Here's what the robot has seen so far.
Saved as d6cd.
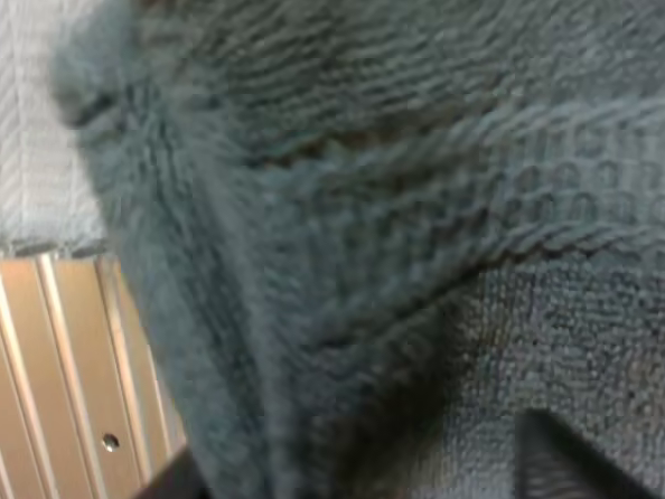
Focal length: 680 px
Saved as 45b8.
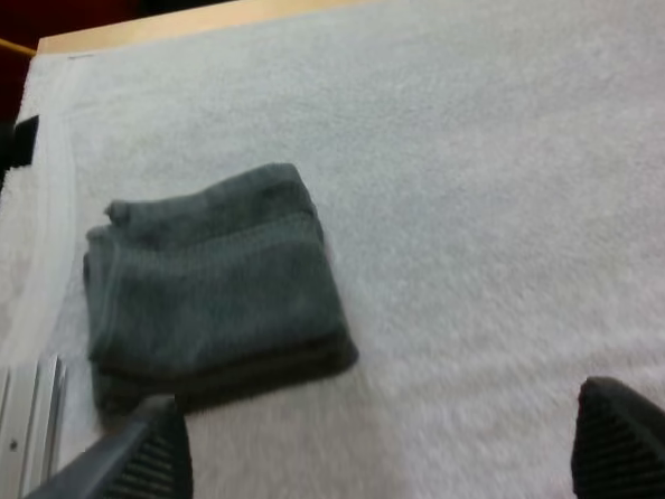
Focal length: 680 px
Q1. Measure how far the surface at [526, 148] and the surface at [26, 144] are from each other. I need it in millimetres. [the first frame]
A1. 143 mm

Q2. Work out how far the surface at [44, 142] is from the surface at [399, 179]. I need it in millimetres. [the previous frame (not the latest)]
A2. 123 mm

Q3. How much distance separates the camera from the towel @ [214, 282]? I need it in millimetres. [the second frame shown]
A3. 422 mm

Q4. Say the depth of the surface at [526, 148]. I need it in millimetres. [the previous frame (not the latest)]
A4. 102 mm

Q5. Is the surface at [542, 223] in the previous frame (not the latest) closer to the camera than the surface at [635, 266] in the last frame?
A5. Yes

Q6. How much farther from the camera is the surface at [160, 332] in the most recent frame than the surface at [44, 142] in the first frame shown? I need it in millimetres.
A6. 208 mm

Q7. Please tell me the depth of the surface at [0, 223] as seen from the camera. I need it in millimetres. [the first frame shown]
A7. 202 mm

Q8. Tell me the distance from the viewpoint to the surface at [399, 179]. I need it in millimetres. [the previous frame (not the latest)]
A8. 104 mm

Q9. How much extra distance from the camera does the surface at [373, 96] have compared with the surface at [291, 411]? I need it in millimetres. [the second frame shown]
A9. 200 mm

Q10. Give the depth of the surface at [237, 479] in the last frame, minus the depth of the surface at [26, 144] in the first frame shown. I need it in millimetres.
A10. 196 mm

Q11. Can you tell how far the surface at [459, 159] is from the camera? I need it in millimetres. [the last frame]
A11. 549 mm

